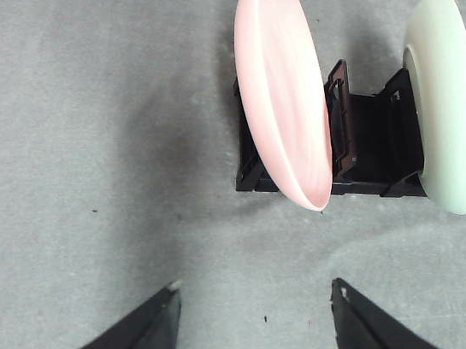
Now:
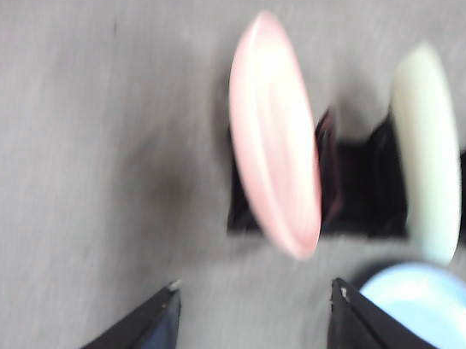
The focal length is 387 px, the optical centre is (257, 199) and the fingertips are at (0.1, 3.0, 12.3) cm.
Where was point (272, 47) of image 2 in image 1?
[277, 0]
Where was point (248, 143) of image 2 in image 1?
[256, 103]
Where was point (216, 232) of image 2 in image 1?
[225, 188]
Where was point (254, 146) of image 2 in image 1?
[263, 105]
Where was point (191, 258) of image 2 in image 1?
[201, 214]
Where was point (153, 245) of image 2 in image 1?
[161, 204]
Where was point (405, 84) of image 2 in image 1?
[422, 31]
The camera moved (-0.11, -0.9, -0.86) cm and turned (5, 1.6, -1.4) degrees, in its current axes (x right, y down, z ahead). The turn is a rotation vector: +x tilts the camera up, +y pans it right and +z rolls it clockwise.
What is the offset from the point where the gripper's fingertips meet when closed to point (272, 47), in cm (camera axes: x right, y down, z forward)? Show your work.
In image 1: (277, 0)
Lens distortion: small
Corrected for the turn = (277, 0) rotated by (-5, -1.6, 1.4) degrees = (270, 42)
Shift in y = 42 - 47 = -5 px, too small to triangulate
Depth by eye ≈ 32.8 cm
Right of the camera = (x - centre x) * depth / focal length = (272 - 257) * 32.8 / 387 = 1.3 cm
Down from the camera = (y - centre y) * depth / focal length = (47 - 199) * 32.8 / 387 = -12.9 cm
From the fingertips = (right, down, depth) - fingertips = (1.3, -12.9, 32.8) - (0.1, 3.0, 12.3) = (1.2, -15.9, 20.5) cm
If I closed now, would that point be between the fingertips? no
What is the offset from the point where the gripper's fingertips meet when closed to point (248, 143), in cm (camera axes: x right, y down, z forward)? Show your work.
In image 1: (256, 103)
Lens distortion: small
Corrected for the turn = (256, 103) rotated by (-5, -1.6, 1.4) degrees = (247, 138)
Shift in y = 138 - 143 = -5 px, too small to triangulate
Depth by eye ≈ 25.2 cm
Right of the camera = (x - centre x) * depth / focal length = (248 - 257) * 25.2 / 387 = -0.6 cm
Down from the camera = (y - centre y) * depth / focal length = (143 - 199) * 25.2 / 387 = -3.6 cm
From the fingertips = (right, down, depth) - fingertips = (-0.6, -3.6, 25.2) - (0.1, 3.0, 12.3) = (-0.7, -6.6, 12.9) cm
If I closed now, would that point be between the fingertips? no
